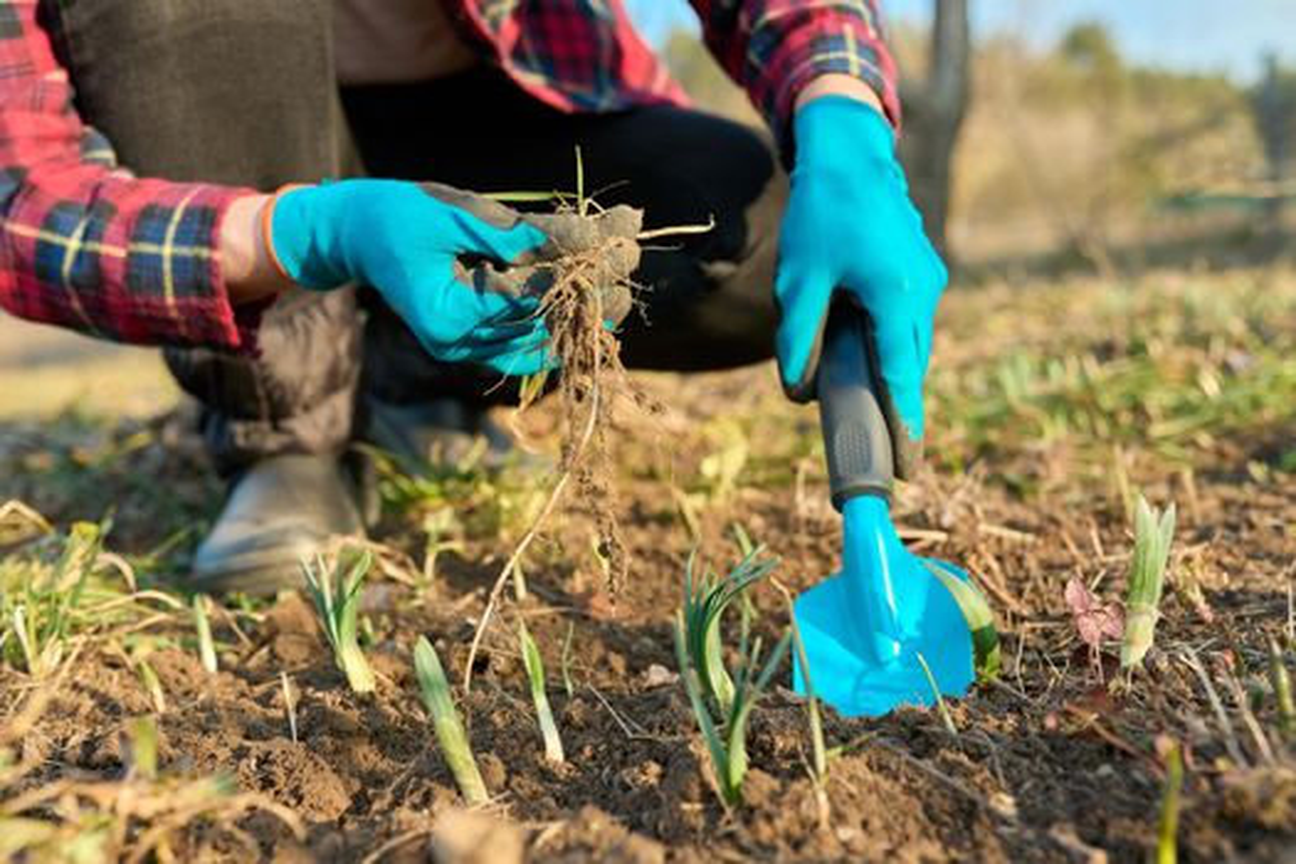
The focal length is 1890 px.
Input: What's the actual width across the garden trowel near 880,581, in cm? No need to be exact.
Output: About 8 centimetres, judging by the image.
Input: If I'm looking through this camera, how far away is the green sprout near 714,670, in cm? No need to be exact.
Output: Looks like 90 centimetres.
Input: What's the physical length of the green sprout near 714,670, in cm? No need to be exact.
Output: Looks like 12 centimetres.
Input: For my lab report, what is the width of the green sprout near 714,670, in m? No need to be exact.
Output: Approximately 0.05 metres.
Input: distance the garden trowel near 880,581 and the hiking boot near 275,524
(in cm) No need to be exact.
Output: Roughly 41 centimetres.
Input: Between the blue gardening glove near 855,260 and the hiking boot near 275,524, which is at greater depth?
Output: The hiking boot, I'd say.
